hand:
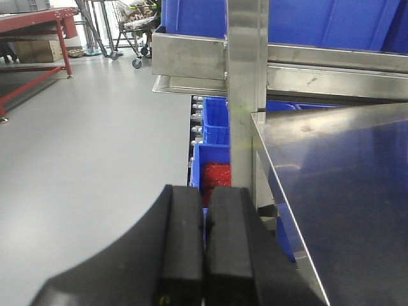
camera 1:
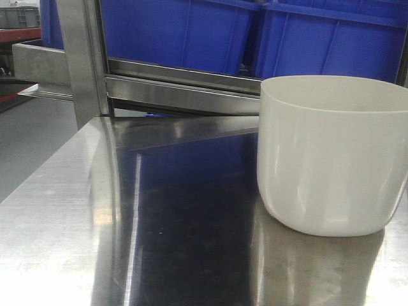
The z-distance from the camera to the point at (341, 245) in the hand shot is 271 millimeters.
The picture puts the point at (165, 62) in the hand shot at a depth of 567 millimeters.
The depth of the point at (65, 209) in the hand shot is 1559 millimeters.
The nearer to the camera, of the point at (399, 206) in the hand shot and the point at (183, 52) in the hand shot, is the point at (399, 206) in the hand shot.
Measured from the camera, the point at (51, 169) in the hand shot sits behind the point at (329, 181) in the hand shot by 1536 millimeters.
